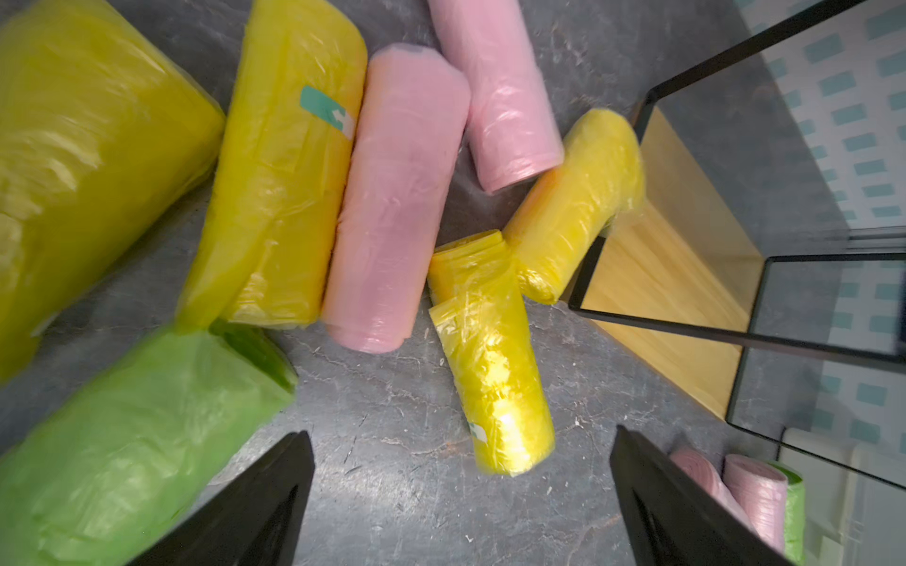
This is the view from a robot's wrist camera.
[request] In a mirrored, selfie-style preview of this shot, which way from the pink roll near (413, 114) is the green roll near (111, 468): left or right?
[reply] right
[request] When the green roll near (111, 468) is pulled away from the pink roll near (413, 114), which side of the green roll near (111, 468) goes last, right or left?
[reply] right
[request] If a horizontal line swept up the image from its bottom edge, which would it touch first, the green roll near (111, 468) or the glossy yellow roll near (596, 185)?
[reply] the green roll
[request] If they were matching objects, which would take up fewer pixels in this wrist-camera shot, the green roll near (111, 468) or the pink roll near (413, 114)?
[reply] the pink roll
[request] Pulled directly away from the camera, would the pink roll near (413, 114) lead the way ahead of the green roll near (111, 468)?
[reply] yes
